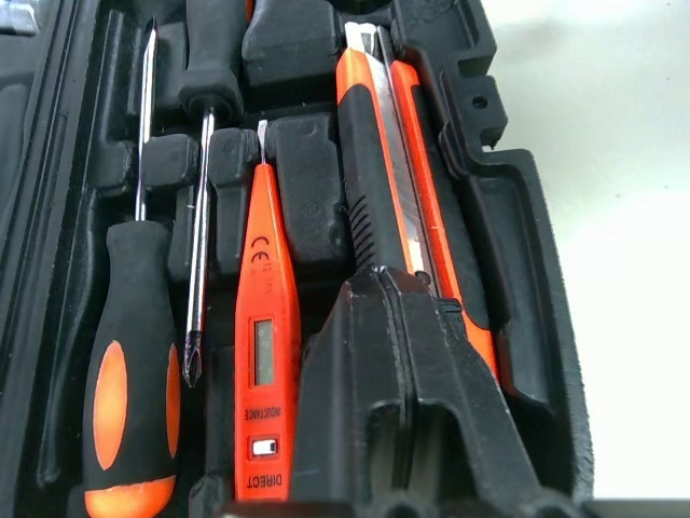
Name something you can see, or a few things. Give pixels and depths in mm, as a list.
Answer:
- orange-and-black utility knife (377, 162): 121 mm

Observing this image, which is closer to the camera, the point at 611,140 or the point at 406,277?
the point at 406,277

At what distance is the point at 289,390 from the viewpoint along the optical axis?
105mm

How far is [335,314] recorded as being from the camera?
77 mm

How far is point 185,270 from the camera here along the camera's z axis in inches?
4.94

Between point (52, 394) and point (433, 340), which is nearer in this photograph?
point (433, 340)

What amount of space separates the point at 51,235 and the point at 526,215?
134 mm

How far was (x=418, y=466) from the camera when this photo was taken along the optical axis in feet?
0.206

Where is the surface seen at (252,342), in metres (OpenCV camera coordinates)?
(-0.024, 0.021, 0.110)

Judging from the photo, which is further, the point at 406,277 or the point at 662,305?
the point at 662,305

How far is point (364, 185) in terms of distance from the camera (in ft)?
0.389

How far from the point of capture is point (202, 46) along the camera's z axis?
0.149 m

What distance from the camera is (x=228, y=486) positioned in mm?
102

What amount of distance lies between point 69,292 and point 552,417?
132 mm

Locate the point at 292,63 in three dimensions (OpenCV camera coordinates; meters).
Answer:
(-0.018, -0.068, 0.146)

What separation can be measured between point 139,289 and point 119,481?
4.8 centimetres

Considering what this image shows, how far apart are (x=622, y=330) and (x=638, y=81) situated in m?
0.090

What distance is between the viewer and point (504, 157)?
0.118 m
